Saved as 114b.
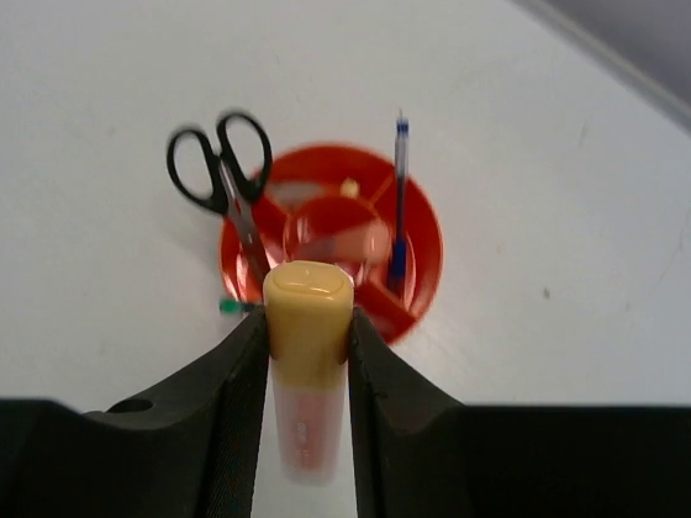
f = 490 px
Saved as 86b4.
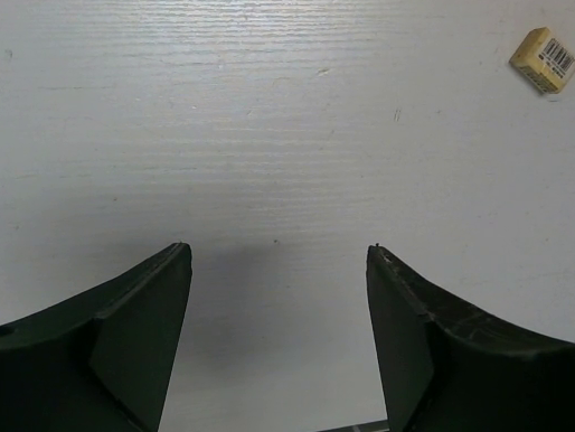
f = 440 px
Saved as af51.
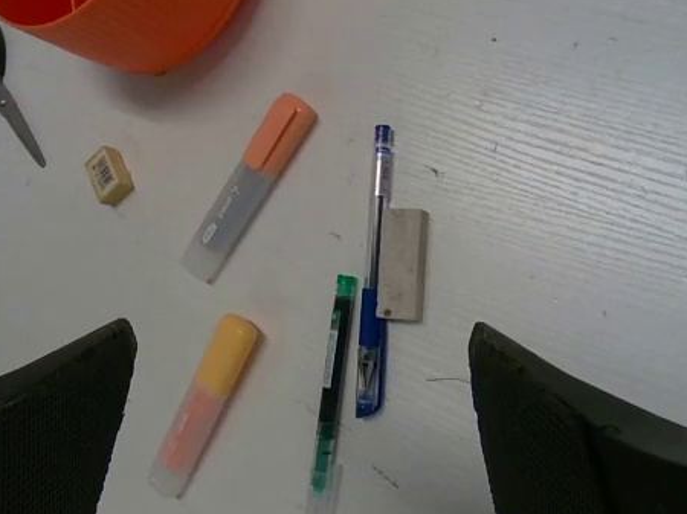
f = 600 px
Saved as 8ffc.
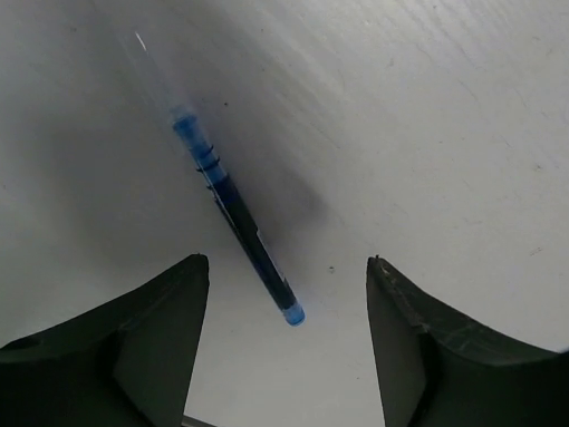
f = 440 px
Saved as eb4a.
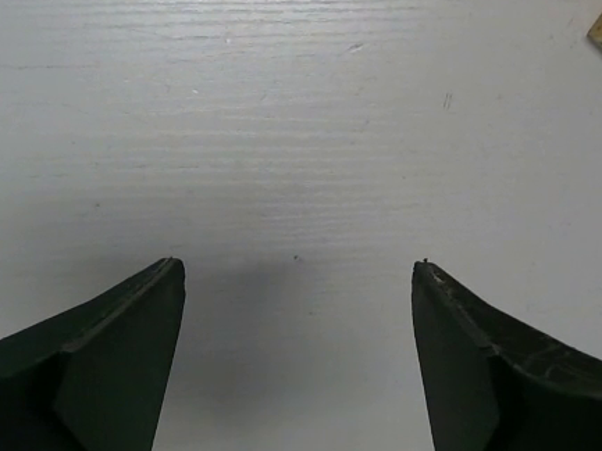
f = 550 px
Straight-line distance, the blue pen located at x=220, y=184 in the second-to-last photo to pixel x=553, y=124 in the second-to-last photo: 13.0 centimetres.
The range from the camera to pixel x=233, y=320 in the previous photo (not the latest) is 21.2 centimetres.
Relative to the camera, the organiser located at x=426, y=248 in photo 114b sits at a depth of 33.3 centimetres.
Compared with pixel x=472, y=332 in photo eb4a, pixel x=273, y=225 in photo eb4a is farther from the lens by 15.2 centimetres.
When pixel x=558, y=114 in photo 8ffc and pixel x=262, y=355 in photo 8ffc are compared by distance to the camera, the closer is pixel x=558, y=114 in photo 8ffc.
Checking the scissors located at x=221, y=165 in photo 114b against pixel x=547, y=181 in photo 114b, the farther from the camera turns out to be pixel x=547, y=181 in photo 114b.
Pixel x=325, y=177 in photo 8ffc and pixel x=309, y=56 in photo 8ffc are 4.7 centimetres apart.
